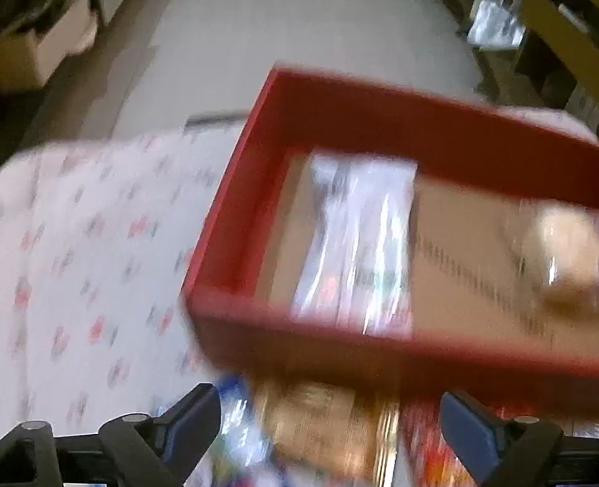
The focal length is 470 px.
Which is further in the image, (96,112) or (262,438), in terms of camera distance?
(96,112)

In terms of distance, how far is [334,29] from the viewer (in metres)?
1.109

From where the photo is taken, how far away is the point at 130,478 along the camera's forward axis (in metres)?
0.071

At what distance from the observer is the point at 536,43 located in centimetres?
71.5

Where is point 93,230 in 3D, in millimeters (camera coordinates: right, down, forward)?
(-135, -11, 286)

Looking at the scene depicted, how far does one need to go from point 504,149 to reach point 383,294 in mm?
151

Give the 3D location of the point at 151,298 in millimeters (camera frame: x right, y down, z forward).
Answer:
(-87, 31, 263)

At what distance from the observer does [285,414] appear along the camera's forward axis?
0.708 feet

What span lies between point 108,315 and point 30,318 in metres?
0.052

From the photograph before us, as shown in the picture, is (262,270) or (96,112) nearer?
(262,270)

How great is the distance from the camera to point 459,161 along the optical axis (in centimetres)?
32.7

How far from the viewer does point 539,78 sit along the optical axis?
75.8 centimetres

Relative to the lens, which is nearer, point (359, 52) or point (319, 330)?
point (319, 330)

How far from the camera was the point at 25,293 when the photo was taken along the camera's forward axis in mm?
254

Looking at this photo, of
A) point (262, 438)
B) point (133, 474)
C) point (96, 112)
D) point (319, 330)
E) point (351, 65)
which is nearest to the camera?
point (133, 474)

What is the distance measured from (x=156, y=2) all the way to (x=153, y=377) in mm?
1270

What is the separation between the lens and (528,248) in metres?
0.273

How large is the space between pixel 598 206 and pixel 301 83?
25.2 centimetres

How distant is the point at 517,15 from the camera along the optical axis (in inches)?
32.31

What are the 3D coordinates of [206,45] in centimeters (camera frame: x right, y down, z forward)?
(-22.3, -46.6, 101.5)

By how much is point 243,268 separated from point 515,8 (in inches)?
35.66

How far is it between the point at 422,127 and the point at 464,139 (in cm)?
3.2

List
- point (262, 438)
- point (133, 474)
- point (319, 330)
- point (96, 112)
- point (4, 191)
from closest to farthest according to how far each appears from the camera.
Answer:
point (133, 474), point (319, 330), point (262, 438), point (4, 191), point (96, 112)
